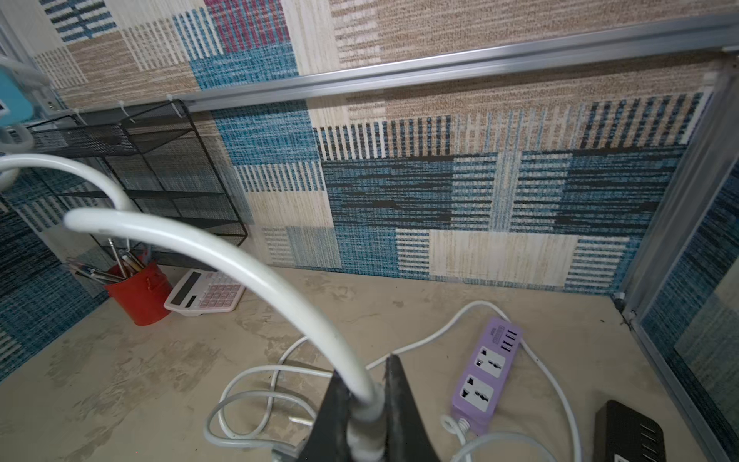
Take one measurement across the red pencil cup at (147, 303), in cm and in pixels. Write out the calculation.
True size ≈ 11.1 cm
Opposite edges: (132, 276), (157, 321)
Size in pixels = √((157 - 132)² + (321 - 276)²) = 51 px
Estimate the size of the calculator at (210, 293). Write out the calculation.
True size ≈ 15.3 cm
Opposite edges: (172, 290), (239, 297)
Size in pixels = √((239 - 172)² + (297 - 290)²) = 67 px
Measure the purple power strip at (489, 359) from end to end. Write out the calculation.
True size ≈ 15.8 cm
Opposite edges: (467, 420), (504, 320)
Size in pixels = √((504 - 467)² + (420 - 320)²) = 107 px
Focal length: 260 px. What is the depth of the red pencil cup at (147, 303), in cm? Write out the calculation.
Distance = focal length × true size / size in pixels = 260 × 11.1 / 51 = 56.6 cm
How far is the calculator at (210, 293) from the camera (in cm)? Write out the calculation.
Distance = focal length × true size / size in pixels = 260 × 15.3 / 67 = 59.4 cm
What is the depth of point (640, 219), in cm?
41.2
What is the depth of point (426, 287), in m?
0.547
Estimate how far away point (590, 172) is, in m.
0.398
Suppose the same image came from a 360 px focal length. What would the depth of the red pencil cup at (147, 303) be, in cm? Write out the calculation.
Distance = focal length × true size / size in pixels = 360 × 11.1 / 51 = 78.4 cm
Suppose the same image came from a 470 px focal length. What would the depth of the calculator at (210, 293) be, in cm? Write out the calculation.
Distance = focal length × true size / size in pixels = 470 × 15.3 / 67 = 107.3 cm
